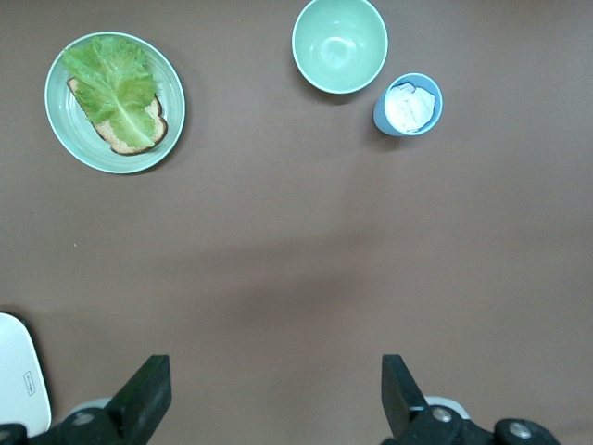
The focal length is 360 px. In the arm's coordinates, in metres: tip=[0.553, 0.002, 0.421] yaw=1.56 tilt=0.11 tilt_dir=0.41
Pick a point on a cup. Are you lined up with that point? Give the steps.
Cup: pixel (421, 81)
Where the gripper would land: (281, 216)
Gap right in the image ≈ 0.193 m
Gap up in the image ≈ 0.192 m
Image right, in the arm's axes = (cos(yaw), sin(yaw)) = (cos(1.56), sin(1.56)) = (0.011, 1.000)
Image up, in the arm's axes = (-sin(yaw), cos(yaw)) = (-1.000, 0.011)
Move = gap right × image right + gap up × image up = 0.193 × (0.011, 1.000) + 0.192 × (-1.000, 0.011) = (-0.190, 0.195) m
New position = tip + move = (0.553, 0.002) + (-0.190, 0.195) = (0.363, 0.197) m
Length of the move = √((-0.190)² + 0.195²) = 0.272 m
Lined up (within 0.02 m)? 0.272 ≥ 0.02, so no
